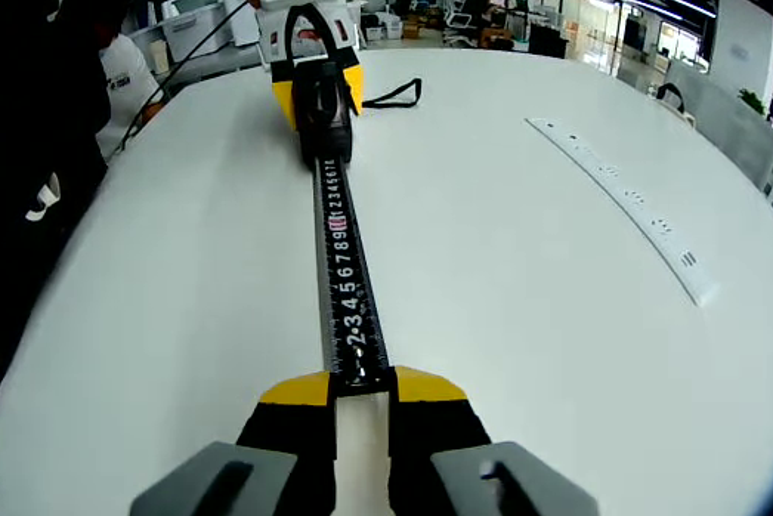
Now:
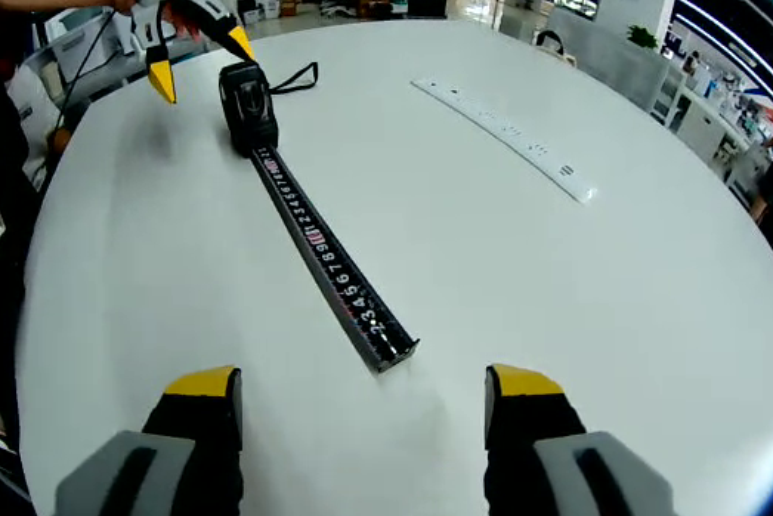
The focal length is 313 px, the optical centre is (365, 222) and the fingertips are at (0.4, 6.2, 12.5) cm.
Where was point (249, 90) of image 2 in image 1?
[317, 86]
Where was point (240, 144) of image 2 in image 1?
[306, 149]
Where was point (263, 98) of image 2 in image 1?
[336, 99]
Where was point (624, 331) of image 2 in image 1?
out of view
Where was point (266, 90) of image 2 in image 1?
[345, 93]
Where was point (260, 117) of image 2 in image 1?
[331, 121]
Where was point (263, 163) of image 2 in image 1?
[323, 175]
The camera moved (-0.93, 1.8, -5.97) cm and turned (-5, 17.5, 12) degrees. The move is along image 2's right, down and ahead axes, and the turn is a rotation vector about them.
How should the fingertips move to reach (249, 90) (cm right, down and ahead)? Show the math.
Same point in image 1: (317, 86)
Lens distortion: too large to triangulate
Depth by eye: about 26.0 cm
Right of the camera: about -10.9 cm
Down from the camera: about -12.3 cm
From the fingertips = (right, down, depth) - fingertips = (-10.9, -12.3, 26.0) - (0.4, 6.2, 12.5) = (-11.3, -18.5, 13.5) cm
Is that point where the fingertips would close? no
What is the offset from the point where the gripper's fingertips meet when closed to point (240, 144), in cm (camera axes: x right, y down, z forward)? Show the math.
Same point in image 1: (306, 149)
Lens distortion: too large to triangulate
Depth by eye: about 28.9 cm
Right of the camera: about -12.6 cm
Down from the camera: about -7.9 cm
From the fingertips = (right, down, depth) - fingertips = (-12.6, -7.9, 28.9) - (0.4, 6.2, 12.5) = (-13.0, -14.1, 16.4) cm
Is that point where the fingertips would close? no
